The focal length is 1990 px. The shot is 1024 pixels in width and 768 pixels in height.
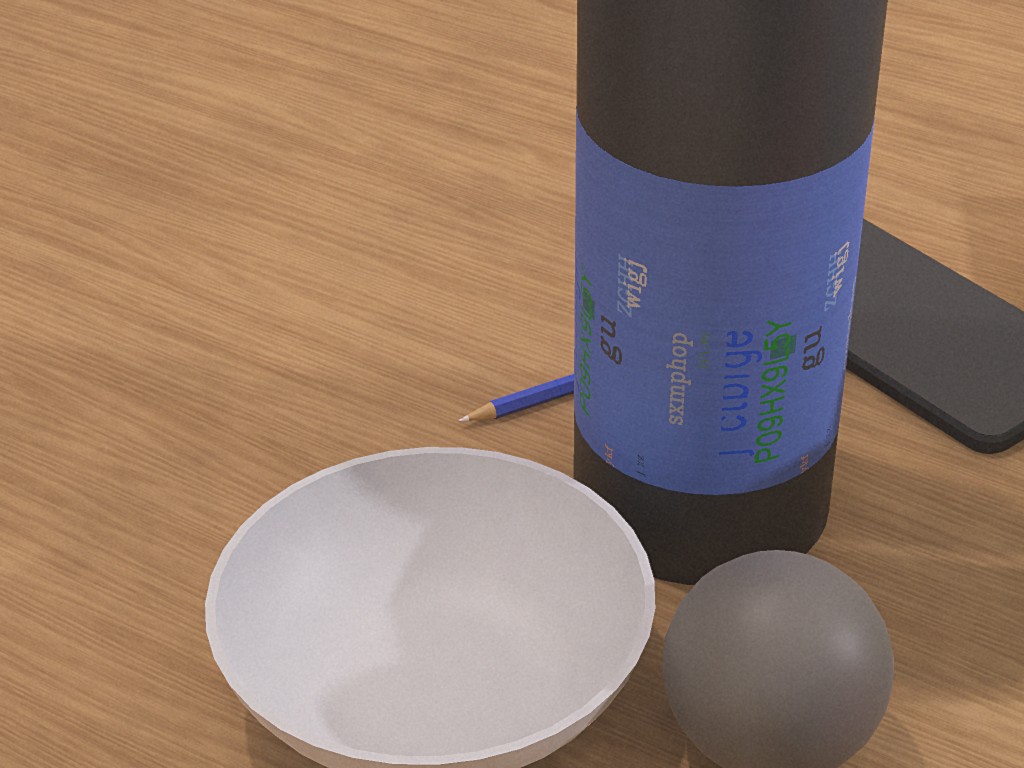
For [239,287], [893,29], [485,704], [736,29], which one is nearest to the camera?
[736,29]

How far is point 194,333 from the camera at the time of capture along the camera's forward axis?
76.5 centimetres

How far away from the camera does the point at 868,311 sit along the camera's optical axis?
756 mm

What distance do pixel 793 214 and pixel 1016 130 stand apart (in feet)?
1.13

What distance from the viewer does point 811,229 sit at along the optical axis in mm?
573

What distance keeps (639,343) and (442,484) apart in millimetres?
89

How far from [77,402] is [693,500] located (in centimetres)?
24.2

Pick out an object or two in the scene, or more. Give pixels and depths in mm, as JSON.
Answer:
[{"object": "ball", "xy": [778, 663], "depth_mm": 546}]

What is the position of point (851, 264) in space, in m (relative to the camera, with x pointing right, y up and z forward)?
(0.103, 0.036, 0.602)

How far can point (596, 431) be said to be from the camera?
639 millimetres

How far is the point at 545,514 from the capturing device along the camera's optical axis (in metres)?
0.64

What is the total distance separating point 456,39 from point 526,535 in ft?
1.22

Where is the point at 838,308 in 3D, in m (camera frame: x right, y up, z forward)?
(0.099, 0.023, 0.605)

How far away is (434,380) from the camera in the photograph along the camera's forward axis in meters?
0.74

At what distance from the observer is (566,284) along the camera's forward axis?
2.582ft

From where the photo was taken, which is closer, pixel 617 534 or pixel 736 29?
pixel 736 29

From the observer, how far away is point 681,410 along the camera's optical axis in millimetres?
609

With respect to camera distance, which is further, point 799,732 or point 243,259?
point 243,259
